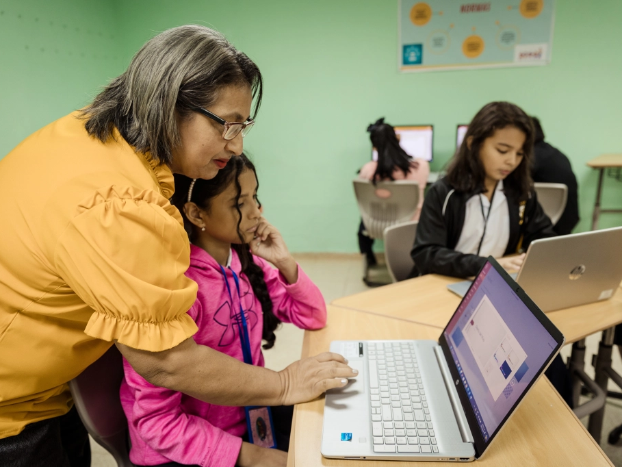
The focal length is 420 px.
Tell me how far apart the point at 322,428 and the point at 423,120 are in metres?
3.40

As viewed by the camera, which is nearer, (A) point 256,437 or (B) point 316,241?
(A) point 256,437

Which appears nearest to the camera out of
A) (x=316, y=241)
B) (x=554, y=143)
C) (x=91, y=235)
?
(x=91, y=235)

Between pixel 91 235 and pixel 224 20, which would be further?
pixel 224 20

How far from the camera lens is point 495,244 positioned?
5.63 ft

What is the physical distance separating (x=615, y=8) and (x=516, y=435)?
379cm

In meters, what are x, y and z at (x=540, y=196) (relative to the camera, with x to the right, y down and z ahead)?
(1.49, -0.24, 2.71)

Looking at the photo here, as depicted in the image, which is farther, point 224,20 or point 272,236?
point 224,20

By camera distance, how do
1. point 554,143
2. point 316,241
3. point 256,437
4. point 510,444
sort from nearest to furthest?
point 510,444 < point 256,437 < point 554,143 < point 316,241

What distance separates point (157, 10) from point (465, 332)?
4114 mm

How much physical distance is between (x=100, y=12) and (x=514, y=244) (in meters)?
3.77

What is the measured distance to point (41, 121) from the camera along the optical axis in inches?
113

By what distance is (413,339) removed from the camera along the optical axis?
111 centimetres

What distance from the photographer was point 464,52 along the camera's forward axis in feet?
11.5

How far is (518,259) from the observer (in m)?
1.40

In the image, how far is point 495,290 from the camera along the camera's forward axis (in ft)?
2.75

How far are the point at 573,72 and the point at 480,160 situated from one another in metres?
2.48

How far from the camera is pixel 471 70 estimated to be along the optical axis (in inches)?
139

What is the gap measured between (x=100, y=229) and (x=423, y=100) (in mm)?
3540

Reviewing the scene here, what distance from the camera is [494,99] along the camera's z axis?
3560 millimetres

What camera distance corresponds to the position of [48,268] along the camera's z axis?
687 mm

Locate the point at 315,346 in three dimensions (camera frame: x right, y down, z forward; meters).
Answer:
(0.01, 0.30, 1.12)

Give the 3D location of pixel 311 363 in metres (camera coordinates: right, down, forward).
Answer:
(0.00, 0.28, 0.92)
